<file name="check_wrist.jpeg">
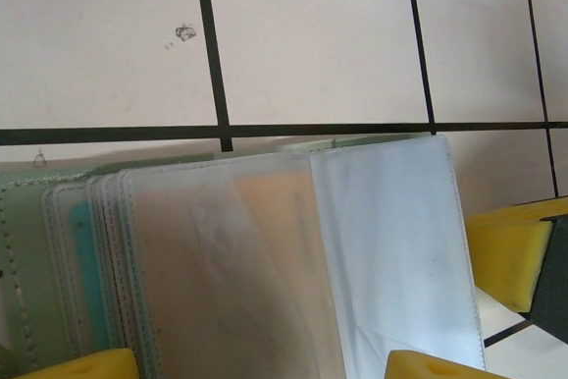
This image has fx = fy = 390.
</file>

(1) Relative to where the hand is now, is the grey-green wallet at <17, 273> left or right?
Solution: left
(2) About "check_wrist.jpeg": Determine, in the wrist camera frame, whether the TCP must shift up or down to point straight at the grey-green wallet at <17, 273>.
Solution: up
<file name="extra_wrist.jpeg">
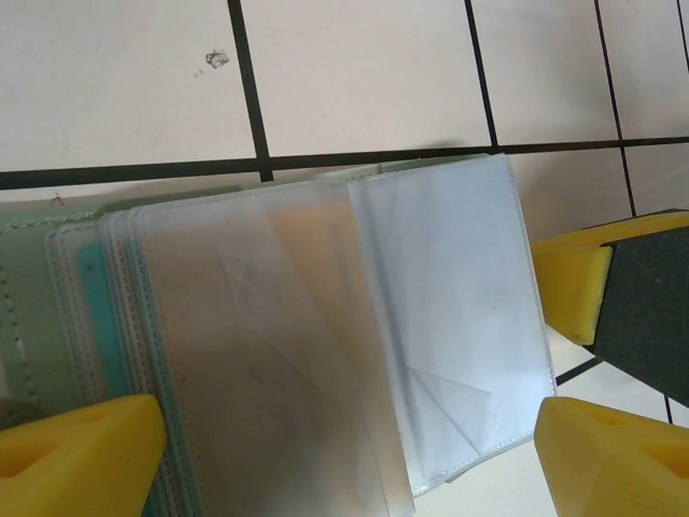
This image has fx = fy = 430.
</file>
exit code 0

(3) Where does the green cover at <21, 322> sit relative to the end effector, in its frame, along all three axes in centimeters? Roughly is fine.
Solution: 7 left, 2 up, 0 forward
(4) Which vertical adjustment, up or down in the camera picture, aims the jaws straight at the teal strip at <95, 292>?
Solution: up
